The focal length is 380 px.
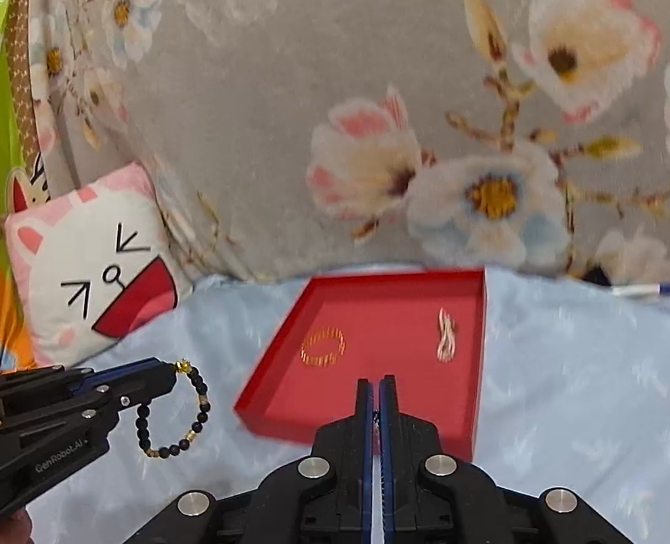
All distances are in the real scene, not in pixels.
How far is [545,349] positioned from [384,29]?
1.355ft

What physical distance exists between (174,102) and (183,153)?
0.317ft

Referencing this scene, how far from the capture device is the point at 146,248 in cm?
68.0

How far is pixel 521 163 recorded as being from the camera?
416mm

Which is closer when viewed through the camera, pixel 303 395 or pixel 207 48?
pixel 303 395

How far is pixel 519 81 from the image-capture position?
13.92 inches

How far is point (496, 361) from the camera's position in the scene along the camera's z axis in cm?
40.2

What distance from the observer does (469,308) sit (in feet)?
1.543

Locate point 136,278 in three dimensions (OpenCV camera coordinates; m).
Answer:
(-0.371, 0.008, 0.650)

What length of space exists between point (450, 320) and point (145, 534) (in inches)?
17.05

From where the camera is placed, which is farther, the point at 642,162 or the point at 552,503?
the point at 642,162

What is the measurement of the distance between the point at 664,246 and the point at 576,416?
0.913 ft

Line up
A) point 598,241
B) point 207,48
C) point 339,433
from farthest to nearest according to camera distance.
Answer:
point 207,48 > point 598,241 > point 339,433

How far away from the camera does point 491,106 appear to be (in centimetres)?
38.6

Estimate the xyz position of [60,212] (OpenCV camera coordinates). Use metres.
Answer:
(-0.547, -0.124, 0.614)

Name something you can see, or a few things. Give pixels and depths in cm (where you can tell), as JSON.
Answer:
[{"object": "red tray", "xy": [275, 419], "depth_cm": 35.4}, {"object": "dark bead bracelet", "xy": [176, 419]}, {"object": "gold bracelet", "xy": [322, 346]}]

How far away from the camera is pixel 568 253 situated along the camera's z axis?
46.8 cm

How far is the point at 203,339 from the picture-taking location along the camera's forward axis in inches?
22.70
